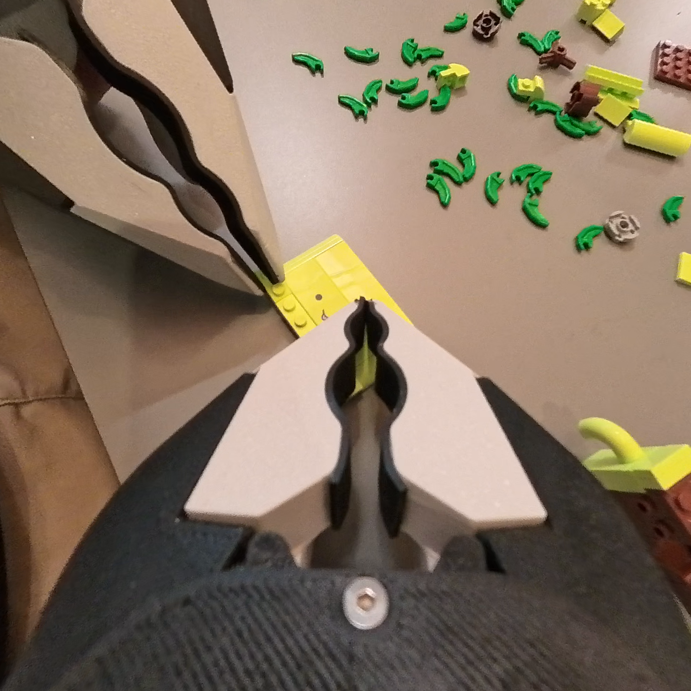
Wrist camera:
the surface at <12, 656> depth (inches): 6
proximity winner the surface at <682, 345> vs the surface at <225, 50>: surface at <682, 345>
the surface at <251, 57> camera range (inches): 8
